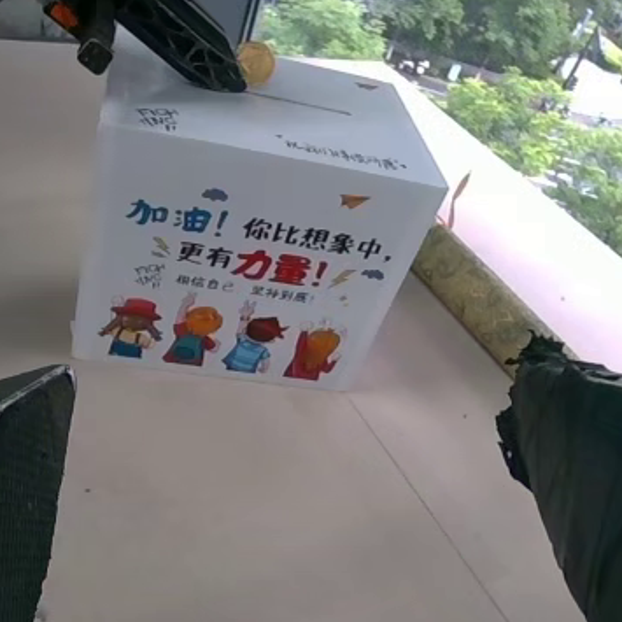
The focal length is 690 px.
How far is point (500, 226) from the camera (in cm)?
59.9
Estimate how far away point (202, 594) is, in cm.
30.2
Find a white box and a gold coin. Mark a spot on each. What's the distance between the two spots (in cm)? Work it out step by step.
White box: pixel (265, 216), depth ≈ 34.2 cm
Gold coin: pixel (254, 55), depth ≈ 36.5 cm
Gap in the image plane ≈ 8.9 cm
Depth gap = 36.5 − 34.2 = 2.3 cm
Total distance = √(gap in the image plane² + depth gap²) = √(8.9² + 2.3²) = 9.2 cm
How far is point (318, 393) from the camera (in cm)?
41.7
